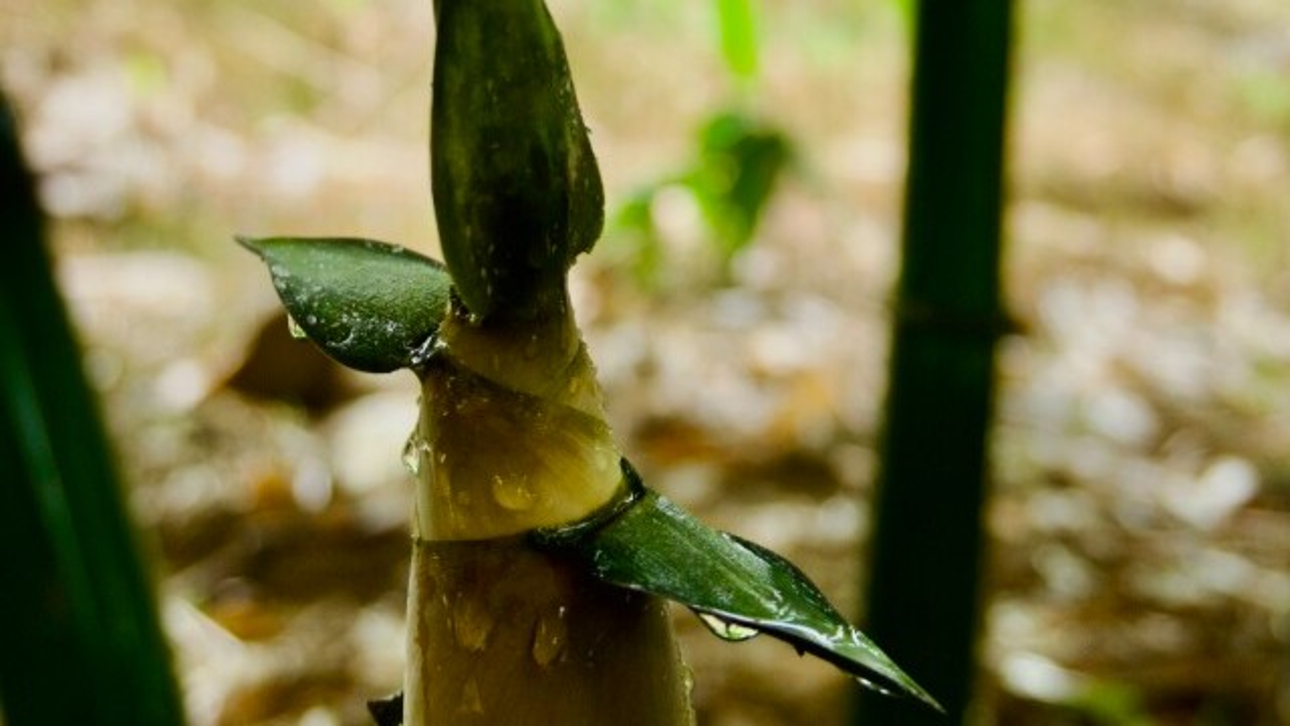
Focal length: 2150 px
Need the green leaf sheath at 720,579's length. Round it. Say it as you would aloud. Seven centimetres
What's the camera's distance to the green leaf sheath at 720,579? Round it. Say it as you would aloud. Thirty-five centimetres
